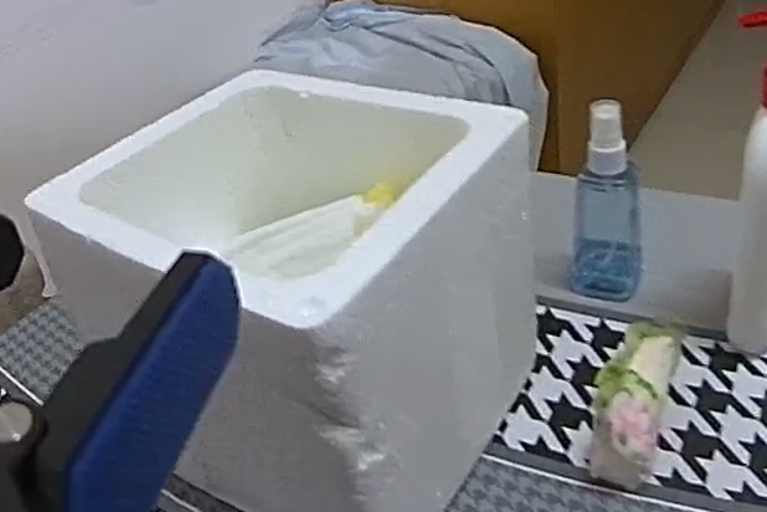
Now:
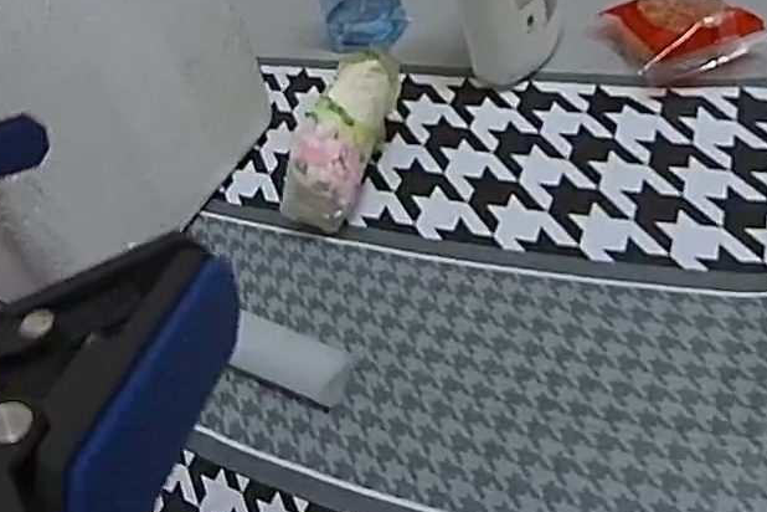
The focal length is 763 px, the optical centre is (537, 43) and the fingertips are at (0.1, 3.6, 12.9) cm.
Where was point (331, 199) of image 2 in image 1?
[642, 465]
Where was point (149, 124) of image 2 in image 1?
[471, 389]
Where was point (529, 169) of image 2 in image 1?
out of view
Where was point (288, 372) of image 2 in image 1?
out of view
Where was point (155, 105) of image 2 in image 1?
[479, 369]
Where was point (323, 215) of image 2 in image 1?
[631, 477]
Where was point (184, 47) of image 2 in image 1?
[501, 310]
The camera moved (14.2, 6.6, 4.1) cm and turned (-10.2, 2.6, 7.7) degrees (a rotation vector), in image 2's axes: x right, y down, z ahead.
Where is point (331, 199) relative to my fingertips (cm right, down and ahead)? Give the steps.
In image 1: (642, 465)
Lens distortion: too large to triangulate
Depth by eye ≈ 30.6 cm
Right of the camera ≈ -8.6 cm
Down from the camera ≈ 6.5 cm
From the fingertips = (right, down, depth) - fingertips = (-8.6, 6.5, 30.6) - (0.1, 3.6, 12.9) = (-8.7, 2.9, 17.7) cm
Between the fingers? no
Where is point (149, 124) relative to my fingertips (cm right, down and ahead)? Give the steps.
In image 1: (471, 389)
Lens distortion: too large to triangulate
Depth by eye ≈ 30.3 cm
Right of the camera ≈ -17.1 cm
Down from the camera ≈ 3.6 cm
From the fingertips = (right, down, depth) - fingertips = (-17.1, 3.6, 30.3) - (0.1, 3.6, 12.9) = (-17.2, 0.0, 17.4) cm
Between the fingers? no
